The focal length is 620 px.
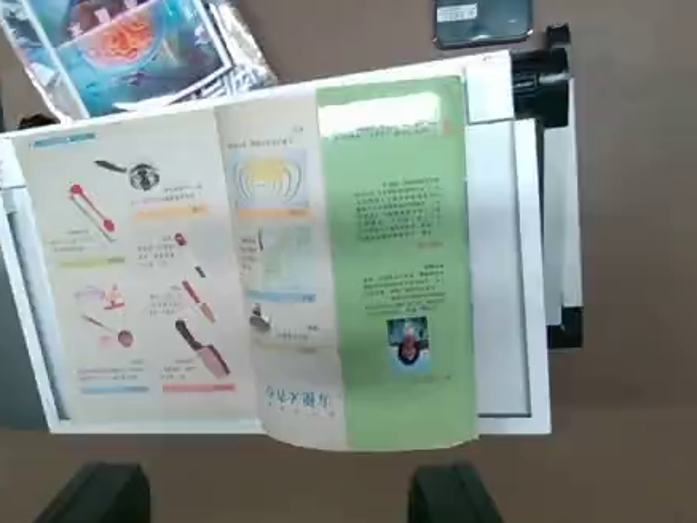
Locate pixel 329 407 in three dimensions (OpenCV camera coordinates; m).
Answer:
(-0.013, 0.100, 0.417)

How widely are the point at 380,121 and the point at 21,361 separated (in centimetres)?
51.6

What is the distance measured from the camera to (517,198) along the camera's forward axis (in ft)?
1.33

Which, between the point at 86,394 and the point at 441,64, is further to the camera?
the point at 86,394

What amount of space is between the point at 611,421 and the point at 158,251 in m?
0.41

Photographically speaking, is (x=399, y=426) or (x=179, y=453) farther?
(x=179, y=453)

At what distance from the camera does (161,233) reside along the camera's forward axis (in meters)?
0.46

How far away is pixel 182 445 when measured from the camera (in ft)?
2.13

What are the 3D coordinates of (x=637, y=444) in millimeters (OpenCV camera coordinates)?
(254, 161, 547)

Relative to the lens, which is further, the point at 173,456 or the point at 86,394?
the point at 173,456

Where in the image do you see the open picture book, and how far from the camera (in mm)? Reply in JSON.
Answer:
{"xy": [259, 279], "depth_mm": 423}

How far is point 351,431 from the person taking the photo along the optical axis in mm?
414

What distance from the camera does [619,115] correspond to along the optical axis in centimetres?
49.4

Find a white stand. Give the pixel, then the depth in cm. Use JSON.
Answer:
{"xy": [509, 262], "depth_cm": 42.3}

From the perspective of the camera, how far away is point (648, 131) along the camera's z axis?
493 millimetres

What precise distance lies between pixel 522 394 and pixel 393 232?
15.4 centimetres

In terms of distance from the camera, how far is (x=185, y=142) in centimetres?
43.9

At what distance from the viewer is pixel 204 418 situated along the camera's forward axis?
48.6 cm

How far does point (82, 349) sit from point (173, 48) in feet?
0.90
